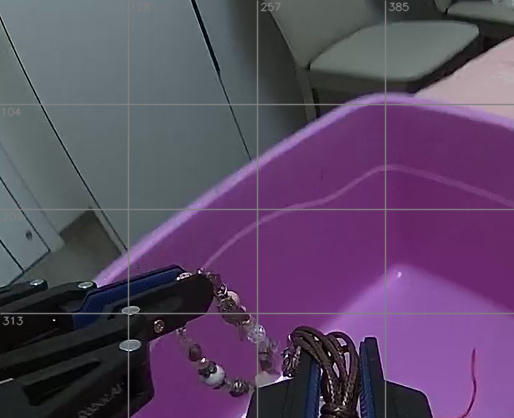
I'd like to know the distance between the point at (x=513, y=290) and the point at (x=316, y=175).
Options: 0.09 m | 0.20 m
0.20 m
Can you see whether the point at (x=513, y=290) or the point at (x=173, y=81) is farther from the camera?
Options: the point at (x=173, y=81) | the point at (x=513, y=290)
the point at (x=173, y=81)
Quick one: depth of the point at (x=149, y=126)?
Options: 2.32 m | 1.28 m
1.28 m
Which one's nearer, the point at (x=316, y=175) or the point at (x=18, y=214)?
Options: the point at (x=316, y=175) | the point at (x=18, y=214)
the point at (x=316, y=175)
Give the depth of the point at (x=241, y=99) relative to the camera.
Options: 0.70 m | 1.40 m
1.40 m
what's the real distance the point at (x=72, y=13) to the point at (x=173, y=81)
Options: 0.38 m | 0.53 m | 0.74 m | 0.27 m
0.38 m
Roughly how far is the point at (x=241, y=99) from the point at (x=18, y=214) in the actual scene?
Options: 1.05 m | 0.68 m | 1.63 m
1.05 m
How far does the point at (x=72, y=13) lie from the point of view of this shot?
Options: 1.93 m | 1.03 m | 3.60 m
1.03 m
